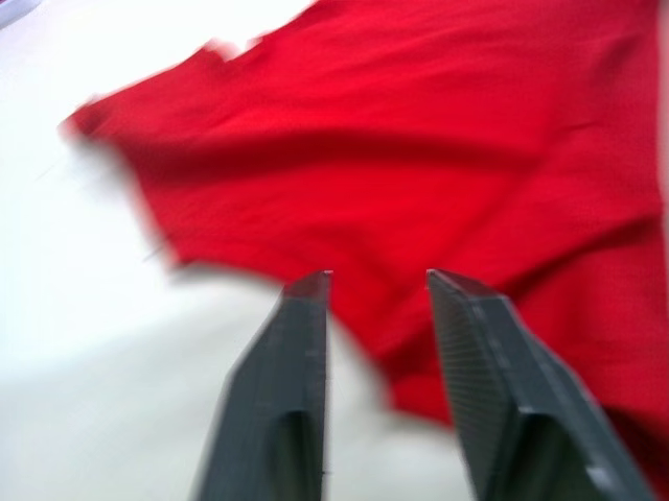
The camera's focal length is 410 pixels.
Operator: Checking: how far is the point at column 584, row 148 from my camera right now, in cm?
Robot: About 19.9 cm from the camera.
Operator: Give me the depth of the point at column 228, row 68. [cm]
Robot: Roughly 30.2 cm from the viewpoint.
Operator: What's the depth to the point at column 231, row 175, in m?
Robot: It's 0.228 m away.
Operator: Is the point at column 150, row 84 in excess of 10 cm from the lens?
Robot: yes
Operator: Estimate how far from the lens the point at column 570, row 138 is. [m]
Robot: It's roughly 0.205 m from the lens.
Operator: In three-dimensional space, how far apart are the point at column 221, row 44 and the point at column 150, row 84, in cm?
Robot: Around 7.1 cm, point to point.
